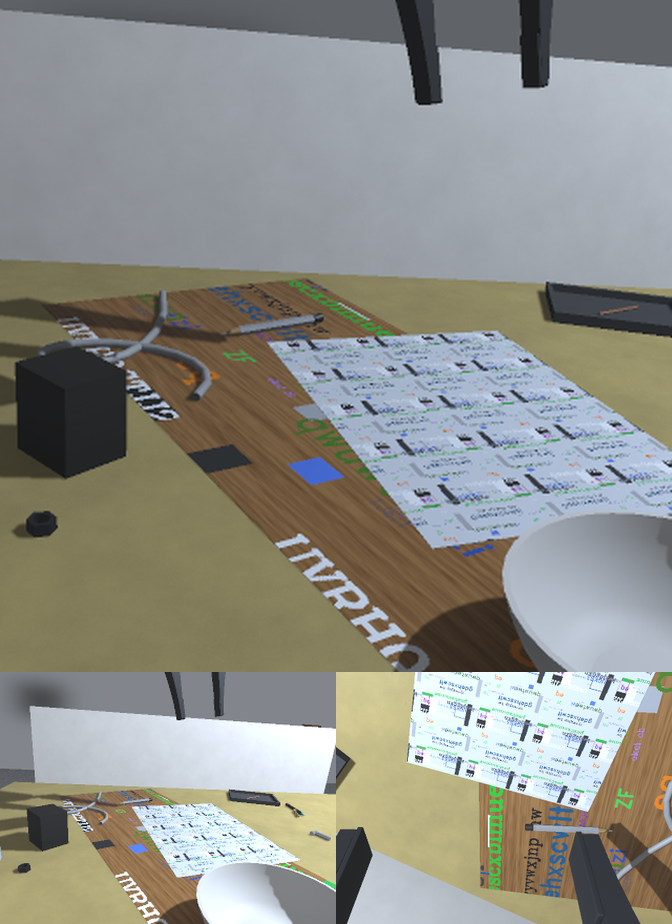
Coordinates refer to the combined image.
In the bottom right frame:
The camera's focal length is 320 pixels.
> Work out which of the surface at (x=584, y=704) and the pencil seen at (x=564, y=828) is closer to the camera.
the surface at (x=584, y=704)
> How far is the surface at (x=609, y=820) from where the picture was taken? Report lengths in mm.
364 mm
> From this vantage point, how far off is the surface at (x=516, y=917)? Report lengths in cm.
70.7 cm
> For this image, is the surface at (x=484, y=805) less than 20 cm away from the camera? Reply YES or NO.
NO
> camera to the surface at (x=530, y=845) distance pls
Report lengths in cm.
39.6 cm
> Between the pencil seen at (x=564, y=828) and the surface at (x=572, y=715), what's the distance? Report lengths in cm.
12.9 cm
